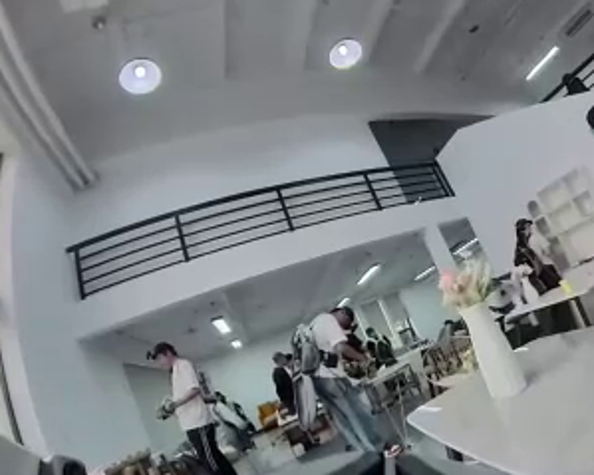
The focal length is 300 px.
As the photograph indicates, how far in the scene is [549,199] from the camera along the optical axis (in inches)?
124.39

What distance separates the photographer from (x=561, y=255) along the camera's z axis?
3.062m

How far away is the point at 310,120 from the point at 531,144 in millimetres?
3677

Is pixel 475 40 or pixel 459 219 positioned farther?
pixel 475 40

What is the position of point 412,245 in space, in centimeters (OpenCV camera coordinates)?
(208.0, 9.6, 525.6)

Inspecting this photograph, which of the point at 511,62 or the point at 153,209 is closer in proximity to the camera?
the point at 153,209

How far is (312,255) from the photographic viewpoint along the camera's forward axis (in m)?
4.258

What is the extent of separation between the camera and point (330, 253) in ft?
14.093

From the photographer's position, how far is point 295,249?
4.276 m

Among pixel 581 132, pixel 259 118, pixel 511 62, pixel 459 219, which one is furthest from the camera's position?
pixel 511 62

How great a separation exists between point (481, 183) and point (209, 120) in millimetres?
4655

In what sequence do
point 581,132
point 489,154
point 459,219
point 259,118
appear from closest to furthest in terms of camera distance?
point 581,132 < point 489,154 < point 459,219 < point 259,118

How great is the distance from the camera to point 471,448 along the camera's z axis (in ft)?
1.244

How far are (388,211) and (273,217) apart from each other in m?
1.773

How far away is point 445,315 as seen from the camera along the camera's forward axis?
6471 millimetres

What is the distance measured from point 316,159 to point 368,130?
1273mm

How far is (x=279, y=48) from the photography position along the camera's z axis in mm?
5351

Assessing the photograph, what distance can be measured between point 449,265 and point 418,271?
2.039 meters

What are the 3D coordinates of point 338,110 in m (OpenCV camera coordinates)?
(0.698, -2.416, 5.681)

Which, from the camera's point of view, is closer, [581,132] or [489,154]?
[581,132]

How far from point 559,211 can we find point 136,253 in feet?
19.227

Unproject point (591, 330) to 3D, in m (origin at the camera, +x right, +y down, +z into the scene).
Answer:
(0.915, 0.256, 0.623)

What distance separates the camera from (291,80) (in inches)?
229.36
